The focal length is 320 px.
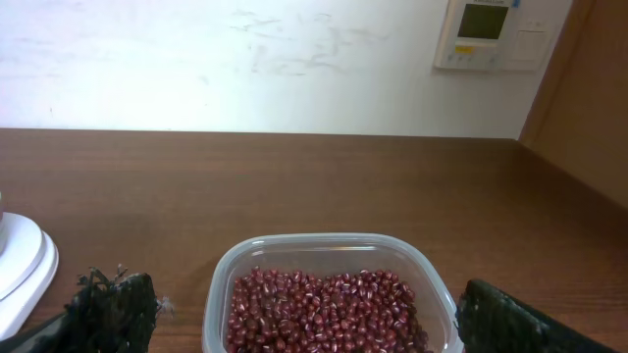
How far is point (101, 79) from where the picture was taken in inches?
21.06

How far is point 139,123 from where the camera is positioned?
58.0 cm

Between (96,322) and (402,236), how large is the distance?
356 millimetres

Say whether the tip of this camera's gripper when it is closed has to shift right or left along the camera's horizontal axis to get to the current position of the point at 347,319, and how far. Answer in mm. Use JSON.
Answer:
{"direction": "right", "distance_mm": 27}

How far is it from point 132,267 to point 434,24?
0.59 meters

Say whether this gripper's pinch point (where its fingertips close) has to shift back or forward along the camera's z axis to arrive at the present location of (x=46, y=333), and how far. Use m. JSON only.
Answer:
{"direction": "back", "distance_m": 0.035}

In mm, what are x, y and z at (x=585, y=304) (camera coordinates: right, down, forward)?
(277, 130, 318)

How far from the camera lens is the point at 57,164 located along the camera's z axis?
46.3 centimetres

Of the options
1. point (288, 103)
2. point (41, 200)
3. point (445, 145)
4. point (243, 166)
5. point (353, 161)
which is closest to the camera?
point (41, 200)

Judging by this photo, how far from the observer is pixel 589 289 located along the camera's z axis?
0.34 metres

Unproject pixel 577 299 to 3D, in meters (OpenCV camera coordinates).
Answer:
(0.272, 0.127, 0.323)

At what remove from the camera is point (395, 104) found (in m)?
0.63

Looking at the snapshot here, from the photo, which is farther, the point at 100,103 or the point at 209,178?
the point at 100,103

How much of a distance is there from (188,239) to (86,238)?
107mm

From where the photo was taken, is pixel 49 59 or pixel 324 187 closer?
pixel 324 187

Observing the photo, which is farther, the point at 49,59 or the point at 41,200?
the point at 49,59

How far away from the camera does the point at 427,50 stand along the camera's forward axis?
0.58 meters

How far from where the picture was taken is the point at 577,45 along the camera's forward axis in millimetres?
582

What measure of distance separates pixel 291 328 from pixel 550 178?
0.56m

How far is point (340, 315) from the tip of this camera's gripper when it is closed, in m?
0.15

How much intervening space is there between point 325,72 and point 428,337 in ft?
1.55

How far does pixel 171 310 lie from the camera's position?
27.4cm

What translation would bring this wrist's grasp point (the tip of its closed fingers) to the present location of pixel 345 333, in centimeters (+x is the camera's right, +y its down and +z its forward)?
(2.4, 7.4, 12.4)

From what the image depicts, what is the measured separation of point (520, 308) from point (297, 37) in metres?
0.55

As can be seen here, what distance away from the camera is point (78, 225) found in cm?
35.6

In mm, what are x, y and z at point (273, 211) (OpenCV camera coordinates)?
(-48, 45, 407)

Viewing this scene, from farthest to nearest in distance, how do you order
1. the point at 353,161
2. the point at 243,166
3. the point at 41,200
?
the point at 353,161, the point at 243,166, the point at 41,200
